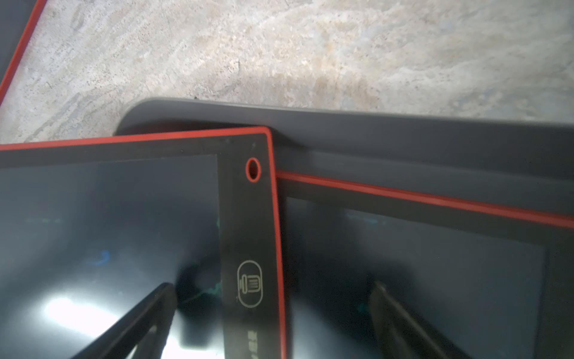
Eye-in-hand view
| fingertip centering move for the tablet at [124, 213] | Left 3.0 inches, then up 1.1 inches. |
| TCP approach distance the tablet at [124, 213] | 0.8 inches. |
